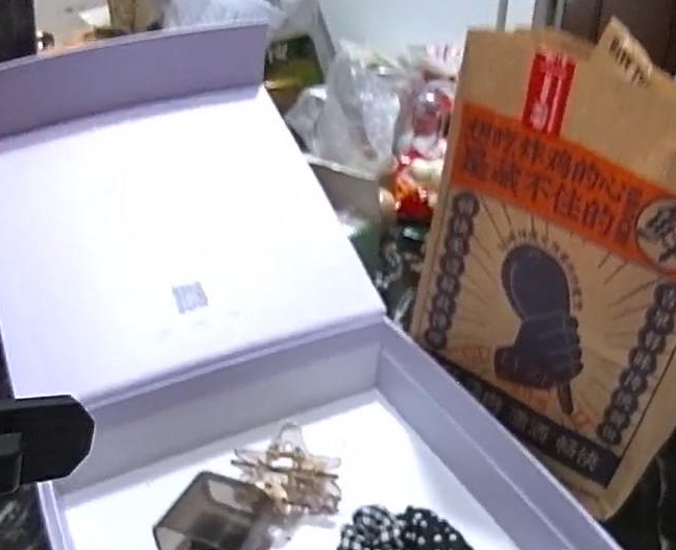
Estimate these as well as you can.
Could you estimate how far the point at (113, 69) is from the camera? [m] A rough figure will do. 0.42
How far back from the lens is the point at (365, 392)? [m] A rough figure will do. 0.41
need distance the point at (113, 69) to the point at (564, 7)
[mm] 3601
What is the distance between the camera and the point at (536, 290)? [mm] 313
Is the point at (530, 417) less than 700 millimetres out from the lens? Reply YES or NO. YES
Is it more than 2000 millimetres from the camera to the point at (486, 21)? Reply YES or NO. NO
